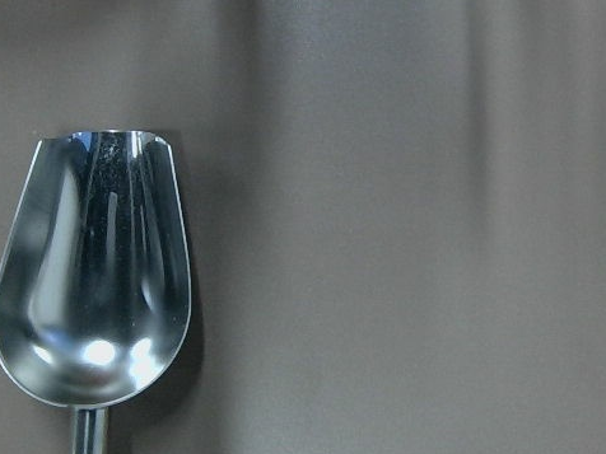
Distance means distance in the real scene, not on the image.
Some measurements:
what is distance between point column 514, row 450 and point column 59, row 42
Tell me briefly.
My estimate is 13.3 inches.
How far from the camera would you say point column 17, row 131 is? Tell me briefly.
The camera is 13.0 inches from point column 17, row 131.
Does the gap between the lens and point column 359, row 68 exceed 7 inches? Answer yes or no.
Yes
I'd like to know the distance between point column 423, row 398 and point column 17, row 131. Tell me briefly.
Straight line: 10.6 inches.
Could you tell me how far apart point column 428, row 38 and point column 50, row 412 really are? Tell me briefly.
11.6 inches or so.
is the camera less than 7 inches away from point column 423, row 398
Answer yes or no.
No
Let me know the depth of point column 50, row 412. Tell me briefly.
Looks like 12.7 inches.
